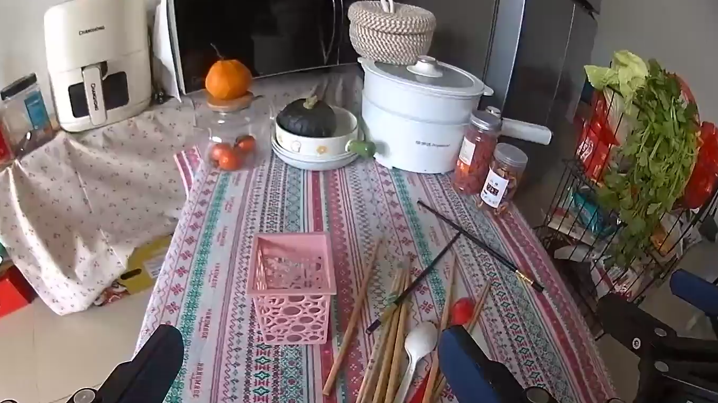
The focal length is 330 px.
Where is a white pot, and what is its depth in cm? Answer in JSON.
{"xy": [418, 107], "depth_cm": 48.8}
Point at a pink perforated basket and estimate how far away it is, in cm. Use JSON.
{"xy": [288, 308], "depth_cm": 30.2}
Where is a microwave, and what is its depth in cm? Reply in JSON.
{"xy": [279, 19], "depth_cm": 58.1}
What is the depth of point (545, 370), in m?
0.295
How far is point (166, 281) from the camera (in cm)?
40.0
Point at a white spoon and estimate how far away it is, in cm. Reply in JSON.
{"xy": [421, 342], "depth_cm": 32.7}
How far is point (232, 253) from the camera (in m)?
0.441
